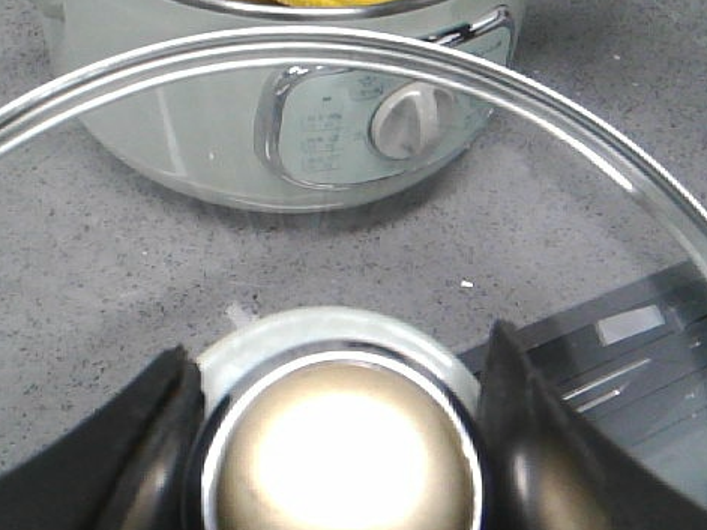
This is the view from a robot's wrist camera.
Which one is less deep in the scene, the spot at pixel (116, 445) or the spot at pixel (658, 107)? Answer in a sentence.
The spot at pixel (116, 445) is nearer the lens.
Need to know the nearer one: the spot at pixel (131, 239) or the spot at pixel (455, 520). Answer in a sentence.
The nearer one is the spot at pixel (455, 520).
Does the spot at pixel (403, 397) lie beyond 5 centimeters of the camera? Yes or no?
Yes
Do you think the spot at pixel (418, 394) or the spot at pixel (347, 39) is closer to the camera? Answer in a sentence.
The closer one is the spot at pixel (418, 394).
